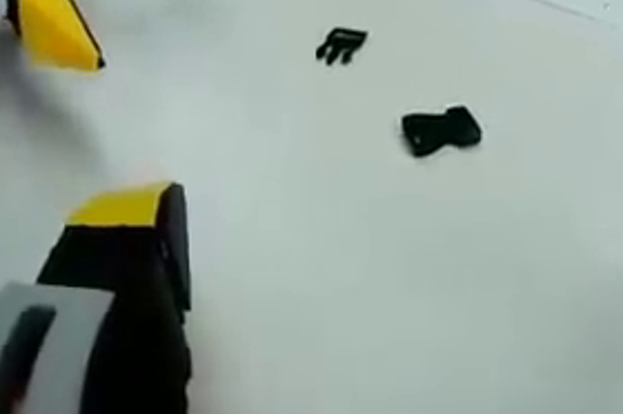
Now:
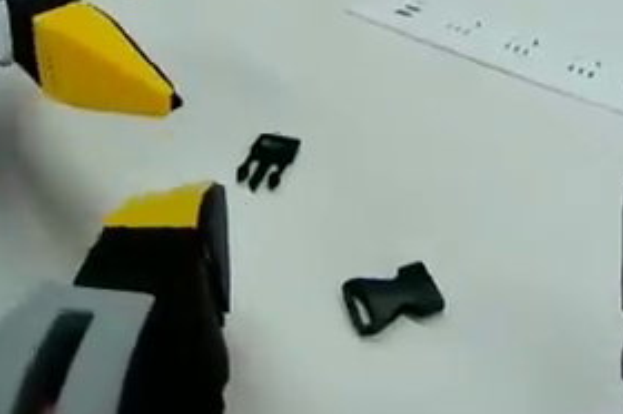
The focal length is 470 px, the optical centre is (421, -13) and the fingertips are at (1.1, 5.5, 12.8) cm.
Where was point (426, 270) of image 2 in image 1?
[468, 112]
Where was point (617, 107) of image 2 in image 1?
out of view
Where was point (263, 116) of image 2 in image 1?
[329, 23]
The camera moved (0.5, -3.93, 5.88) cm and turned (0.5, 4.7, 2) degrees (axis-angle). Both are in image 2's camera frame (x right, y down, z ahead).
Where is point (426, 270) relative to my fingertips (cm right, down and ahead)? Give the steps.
Match in image 1: (468, 112)
Lens distortion: too large to triangulate
Estimated depth ~ 13.6 cm
Right of the camera ~ 0.2 cm
Down from the camera ~ 9.4 cm
Offset = (right, down, depth) - fingertips = (0.2, 9.4, 13.6) - (1.1, 5.5, 12.8) = (-0.9, 3.9, 0.8) cm
If I closed now, would that point be between the fingertips? no
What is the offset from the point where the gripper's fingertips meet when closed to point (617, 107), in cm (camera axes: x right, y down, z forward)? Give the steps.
Match in image 1: out of view, so can't triangulate
Estimated depth ~ 23.3 cm
Right of the camera ~ 10.6 cm
Down from the camera ~ 6.5 cm
Offset = (right, down, depth) - fingertips = (10.6, 6.5, 23.3) - (1.1, 5.5, 12.8) = (9.5, 1.0, 10.5) cm
If I closed now, would that point be between the fingertips? no
